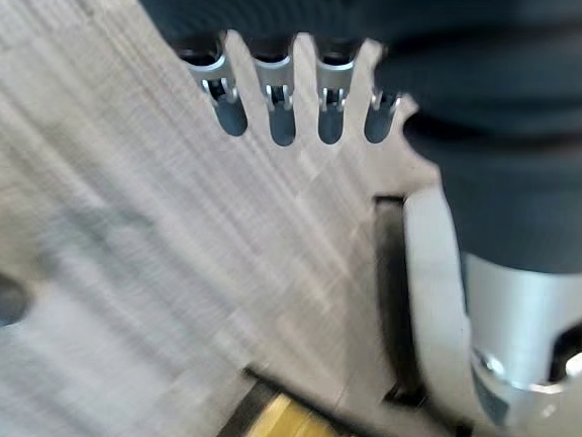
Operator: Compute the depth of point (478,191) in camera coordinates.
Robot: Somewhere near 65 millimetres.
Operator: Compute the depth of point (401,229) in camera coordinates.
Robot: Somewhere near 1052 millimetres.
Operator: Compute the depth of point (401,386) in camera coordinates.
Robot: Somewhere near 969 millimetres.
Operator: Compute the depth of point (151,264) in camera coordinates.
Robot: Somewhere near 598 millimetres.
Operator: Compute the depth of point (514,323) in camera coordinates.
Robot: Somewhere near 82 millimetres.
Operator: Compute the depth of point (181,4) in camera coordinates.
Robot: Somewhere near 75 millimetres.
